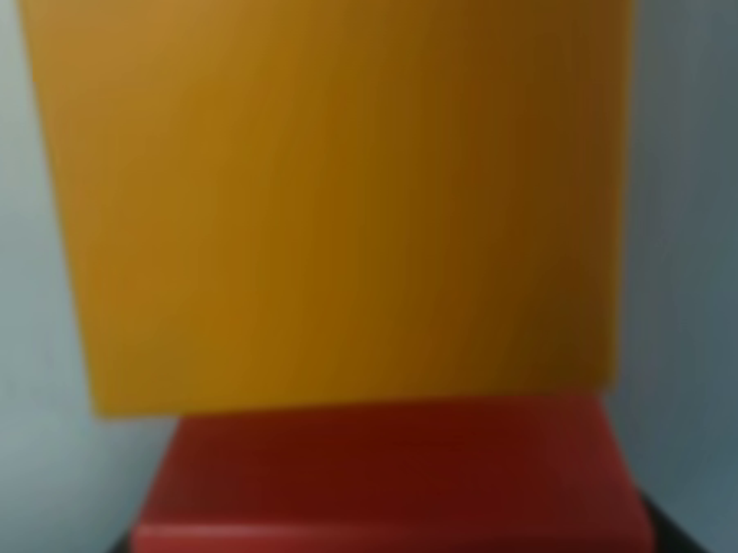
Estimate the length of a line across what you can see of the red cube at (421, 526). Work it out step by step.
Physical span ≈ 4.4 cm
Endpoints: (136, 526), (650, 526)
Span in pixels = 650 - 136 = 514 px
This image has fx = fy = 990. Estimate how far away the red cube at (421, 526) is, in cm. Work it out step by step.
Depth = focal length * physical span / span in pixels = 990 * 4.4 / 514 = 8.5 cm
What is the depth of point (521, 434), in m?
0.097
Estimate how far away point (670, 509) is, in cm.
13.3
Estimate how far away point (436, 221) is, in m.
0.075
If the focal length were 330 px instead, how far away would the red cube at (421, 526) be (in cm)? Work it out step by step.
Depth = focal length * physical span / span in pixels = 330 * 4.4 / 514 = 2.8 cm
